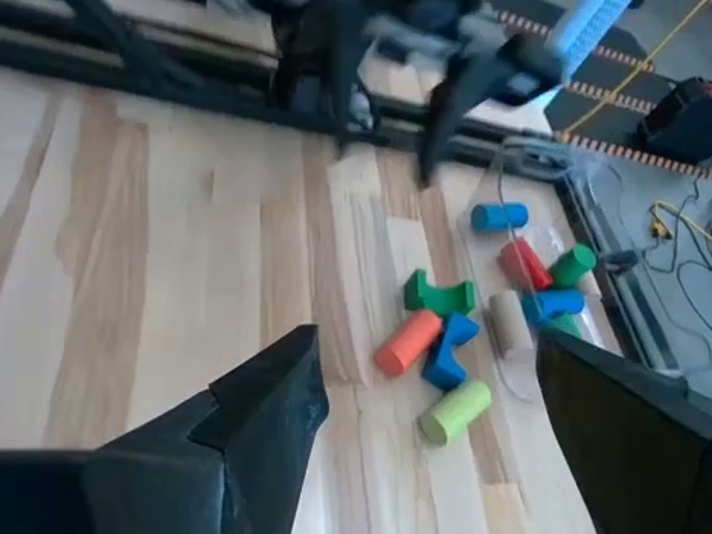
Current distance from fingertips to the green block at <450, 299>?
Around 14.4in
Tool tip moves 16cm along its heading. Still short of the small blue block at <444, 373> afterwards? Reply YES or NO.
YES
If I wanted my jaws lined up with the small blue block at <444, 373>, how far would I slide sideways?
Right 1.4in
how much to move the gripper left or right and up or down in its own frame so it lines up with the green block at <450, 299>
Right 1.8in, down 5.6in
